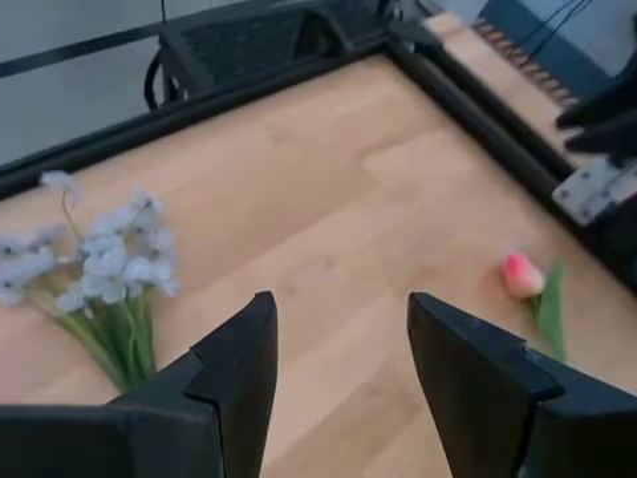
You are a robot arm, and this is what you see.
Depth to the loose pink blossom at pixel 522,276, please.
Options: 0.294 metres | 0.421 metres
0.421 metres
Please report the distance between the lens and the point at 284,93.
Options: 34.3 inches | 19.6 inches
19.6 inches
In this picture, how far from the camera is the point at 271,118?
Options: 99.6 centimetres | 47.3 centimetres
47.3 centimetres
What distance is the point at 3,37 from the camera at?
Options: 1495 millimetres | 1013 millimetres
1495 millimetres
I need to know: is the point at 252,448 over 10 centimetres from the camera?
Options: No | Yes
No
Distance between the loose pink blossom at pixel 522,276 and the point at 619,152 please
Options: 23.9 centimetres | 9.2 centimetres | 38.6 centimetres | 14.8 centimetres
14.8 centimetres
